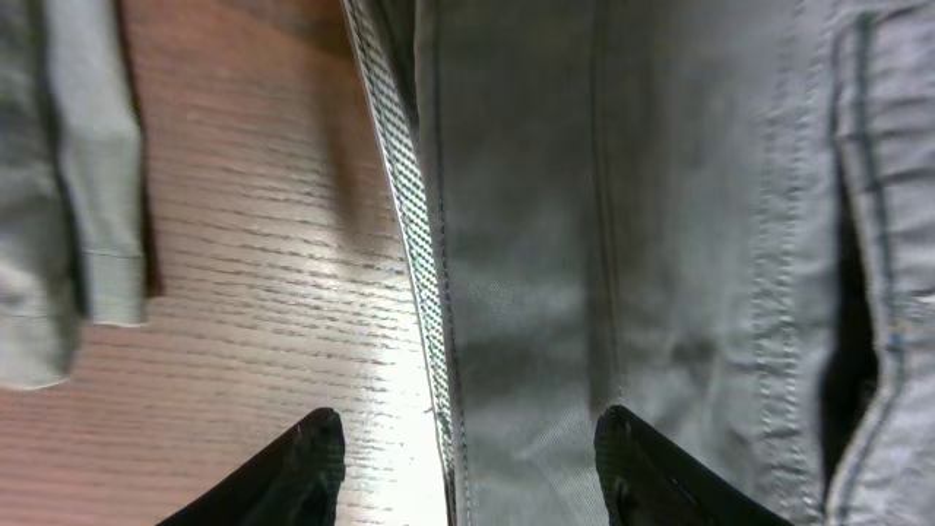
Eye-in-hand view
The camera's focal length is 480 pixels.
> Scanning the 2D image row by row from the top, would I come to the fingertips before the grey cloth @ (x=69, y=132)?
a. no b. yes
a. no
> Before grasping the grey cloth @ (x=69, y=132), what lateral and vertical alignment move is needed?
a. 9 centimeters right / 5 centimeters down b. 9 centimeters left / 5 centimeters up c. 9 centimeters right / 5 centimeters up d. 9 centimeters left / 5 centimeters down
b. 9 centimeters left / 5 centimeters up
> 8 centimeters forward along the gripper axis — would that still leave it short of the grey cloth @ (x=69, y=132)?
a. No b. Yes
a. No
